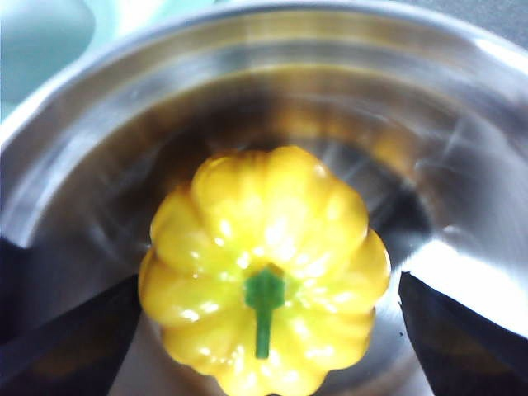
In the wrist-mounted camera's frame, is an up or a down shift needed to point at the pumpkin at pixel 264,264? Reply in plain English.
Answer: In the wrist camera image, pointing straight at the pumpkin at pixel 264,264 requires the gripper to move up.
Work out how far left or right the pumpkin at pixel 264,264 is from the claw. Answer in cm. Reply in plain English.
Answer: Taken left-right from the claw, the pumpkin at pixel 264,264 is located 0.3 cm to the left.
